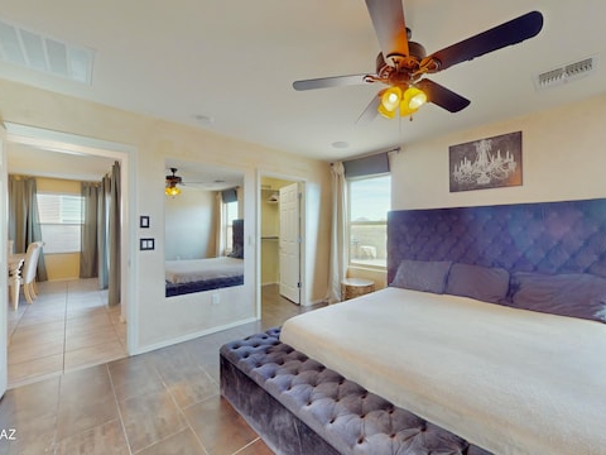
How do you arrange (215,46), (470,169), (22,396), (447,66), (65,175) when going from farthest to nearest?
(65,175) > (470,169) > (22,396) > (215,46) > (447,66)

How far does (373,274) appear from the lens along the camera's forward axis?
413cm

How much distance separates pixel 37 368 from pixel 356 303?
2.97 meters

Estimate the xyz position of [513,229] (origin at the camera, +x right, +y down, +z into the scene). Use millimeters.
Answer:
(2183, 22, 2597)

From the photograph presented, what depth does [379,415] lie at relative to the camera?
122 cm

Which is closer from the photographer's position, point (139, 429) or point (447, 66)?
point (447, 66)

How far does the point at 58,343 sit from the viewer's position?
3.25 m

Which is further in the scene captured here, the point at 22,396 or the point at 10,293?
the point at 10,293

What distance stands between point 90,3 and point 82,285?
630 centimetres

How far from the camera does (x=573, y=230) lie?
2222 millimetres

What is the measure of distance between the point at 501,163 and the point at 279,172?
2.81 meters

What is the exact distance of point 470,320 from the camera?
6.32 feet

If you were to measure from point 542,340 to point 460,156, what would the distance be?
2219 millimetres

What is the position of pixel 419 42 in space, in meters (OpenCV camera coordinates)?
(0.75, -1.17, 1.65)

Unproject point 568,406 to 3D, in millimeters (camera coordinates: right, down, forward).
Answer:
(1055, 707, 974)

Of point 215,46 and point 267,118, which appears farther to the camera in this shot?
point 267,118

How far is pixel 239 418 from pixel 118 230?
12.0 feet

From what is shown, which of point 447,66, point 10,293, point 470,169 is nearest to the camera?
point 447,66

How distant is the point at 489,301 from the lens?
242 centimetres

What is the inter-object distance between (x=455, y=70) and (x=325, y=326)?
2083mm

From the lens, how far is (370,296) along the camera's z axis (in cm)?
271

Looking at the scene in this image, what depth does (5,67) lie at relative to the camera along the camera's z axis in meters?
2.24

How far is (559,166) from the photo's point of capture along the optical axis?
2.38 meters
